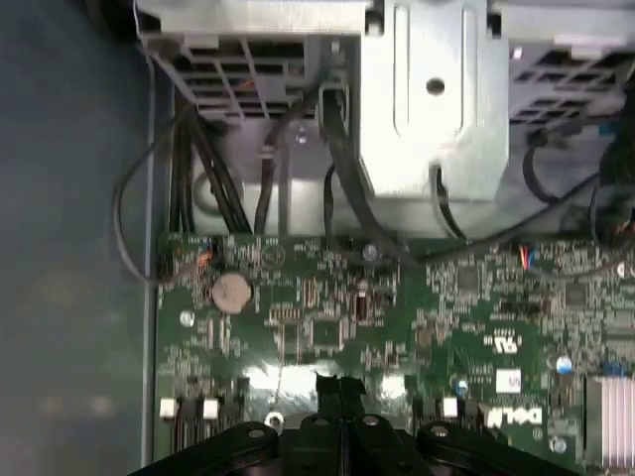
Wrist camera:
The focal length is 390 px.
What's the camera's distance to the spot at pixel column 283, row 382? 0.205 meters.
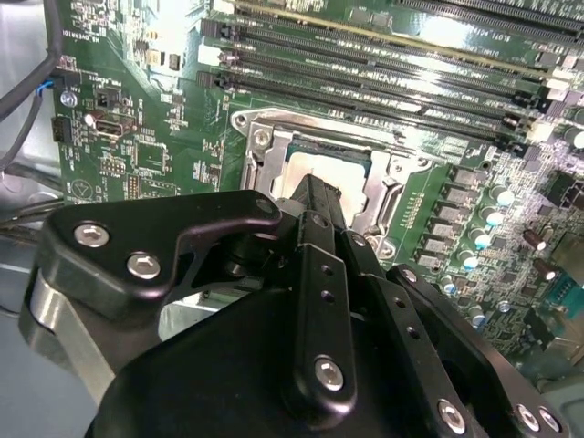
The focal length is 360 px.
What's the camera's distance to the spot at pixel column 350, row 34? 0.160 meters.
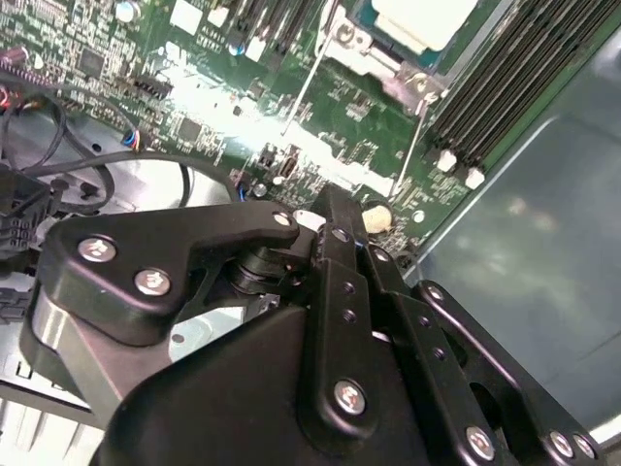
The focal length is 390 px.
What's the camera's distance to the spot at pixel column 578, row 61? 0.195 meters.
